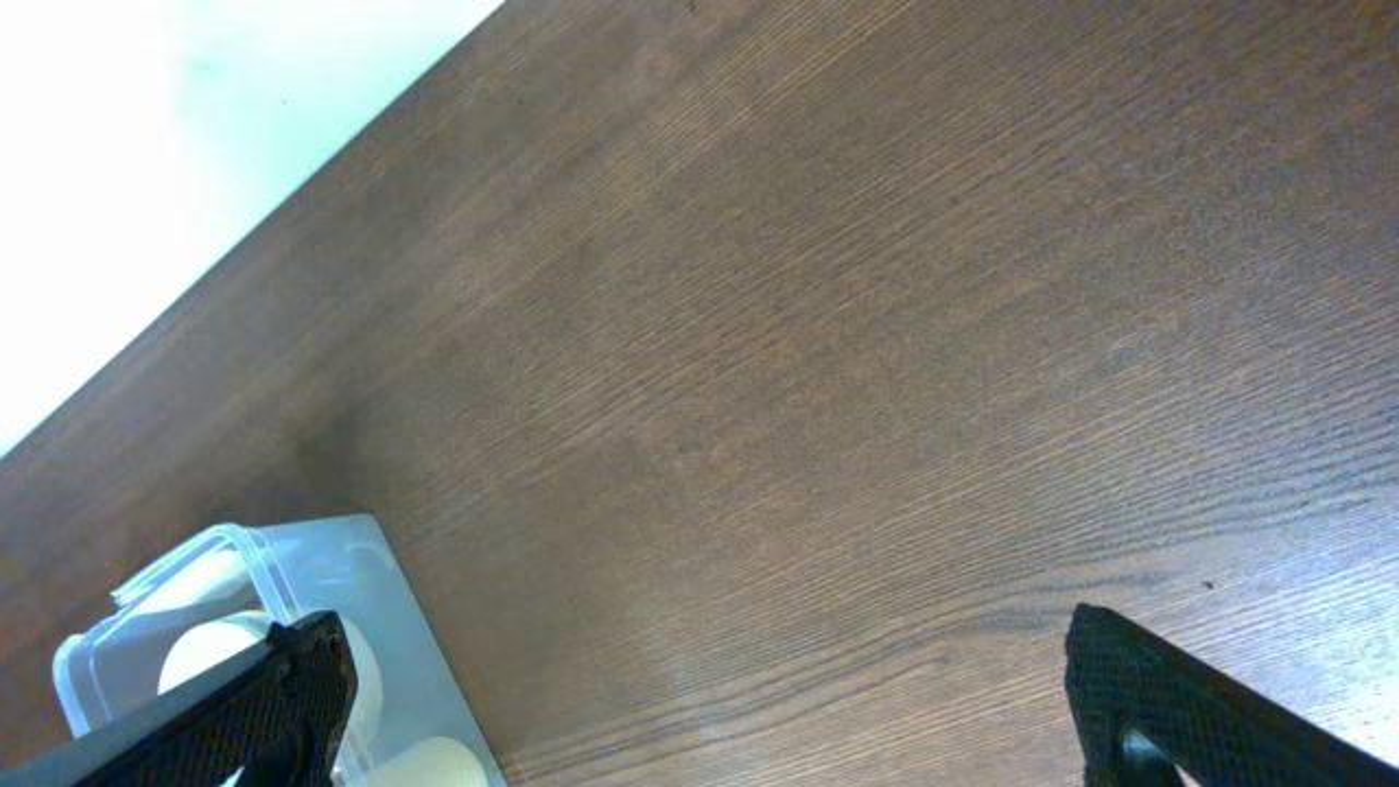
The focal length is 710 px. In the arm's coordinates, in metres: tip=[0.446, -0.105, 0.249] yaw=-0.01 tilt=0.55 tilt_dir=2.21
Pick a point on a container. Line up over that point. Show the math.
Container: pixel (278, 571)
Where the gripper would land: (885, 464)
Gap right in the picture ≈ -0.290 m
Gap up in the picture ≈ -0.059 m
Picture right, in the arm's axes = (cos(yaw), sin(yaw)) = (cos(-0.01), sin(-0.01)) = (1.000, -0.010)
Picture up, in the arm's axes = (-sin(yaw), cos(yaw)) = (0.010, 1.000)
Move = gap right * picture right + gap up * picture up = -0.290 * (1.000, -0.010) + (-0.059) * (0.010, 1.000) = (-0.291, -0.056) m
Target = tip + move = (0.446, -0.105) + (-0.291, -0.056) = (0.155, -0.161) m
Distance to move = sqrt((-0.291)^2 + (-0.056)^2) = 0.296 m
Lined up before moving (within 0.02 m)? 0.296 >= 0.02, so no
